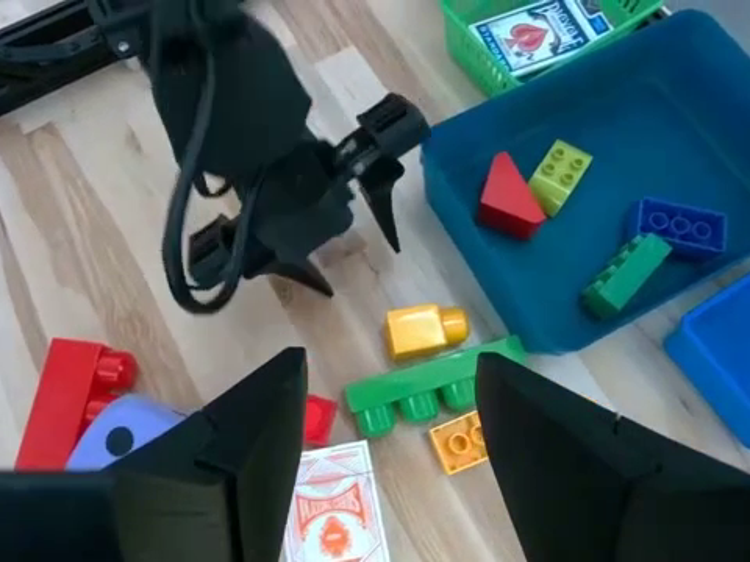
1. Report the depth value at the green brick located at (x=641, y=256).
Approximately 36.5 centimeters
2. Which way must you shift to be aligned with the green brick located at (x=641, y=256): left or right?
Right
